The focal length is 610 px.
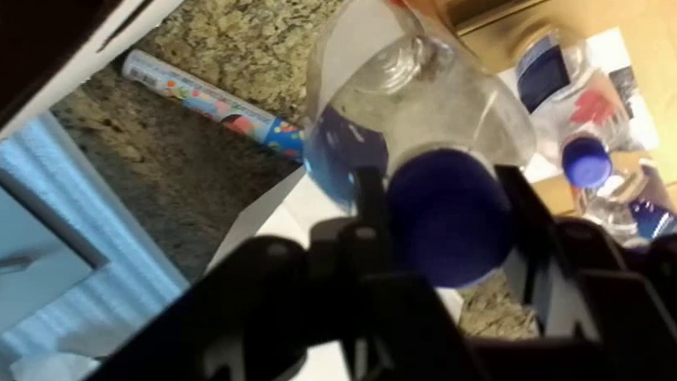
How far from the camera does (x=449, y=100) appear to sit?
0.610 ft

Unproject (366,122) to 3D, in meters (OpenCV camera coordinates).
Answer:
(0.009, -0.022, 0.191)

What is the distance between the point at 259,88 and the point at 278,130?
0.052 meters

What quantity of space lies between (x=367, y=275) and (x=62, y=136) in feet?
1.827

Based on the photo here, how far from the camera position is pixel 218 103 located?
645 mm

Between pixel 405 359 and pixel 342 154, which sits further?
pixel 342 154

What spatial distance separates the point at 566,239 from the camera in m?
0.128

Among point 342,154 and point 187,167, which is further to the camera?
point 187,167

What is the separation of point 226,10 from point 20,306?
0.450 meters

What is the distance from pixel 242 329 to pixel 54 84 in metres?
0.389

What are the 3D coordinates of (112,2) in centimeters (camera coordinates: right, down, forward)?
(-12.8, -10.6, 33.7)

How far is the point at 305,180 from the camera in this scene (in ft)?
1.882

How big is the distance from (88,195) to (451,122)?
1.706 ft

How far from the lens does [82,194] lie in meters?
0.615

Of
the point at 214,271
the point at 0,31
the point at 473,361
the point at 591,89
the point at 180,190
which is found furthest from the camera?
the point at 180,190

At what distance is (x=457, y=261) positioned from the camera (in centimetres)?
14.9

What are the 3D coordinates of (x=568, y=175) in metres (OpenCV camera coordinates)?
(0.154, -0.011, 0.409)

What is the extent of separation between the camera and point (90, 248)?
665 millimetres

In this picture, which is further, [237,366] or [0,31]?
[0,31]

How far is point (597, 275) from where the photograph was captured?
10.7 cm

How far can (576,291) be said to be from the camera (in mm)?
107

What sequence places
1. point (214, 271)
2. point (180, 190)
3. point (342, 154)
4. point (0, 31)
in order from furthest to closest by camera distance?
point (180, 190) → point (0, 31) → point (342, 154) → point (214, 271)
